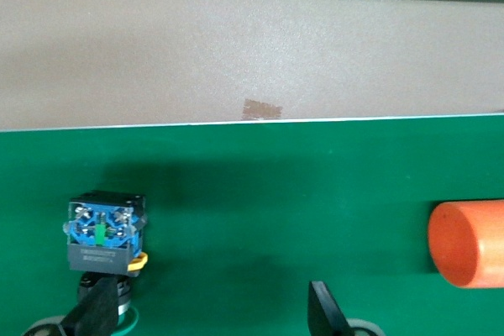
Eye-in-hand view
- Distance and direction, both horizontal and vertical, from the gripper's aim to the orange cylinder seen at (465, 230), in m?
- Jog 0.129m to the right and 0.028m up.
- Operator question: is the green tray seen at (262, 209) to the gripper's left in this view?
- nope
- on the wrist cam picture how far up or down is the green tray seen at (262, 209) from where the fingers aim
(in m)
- Just 0.034m up.
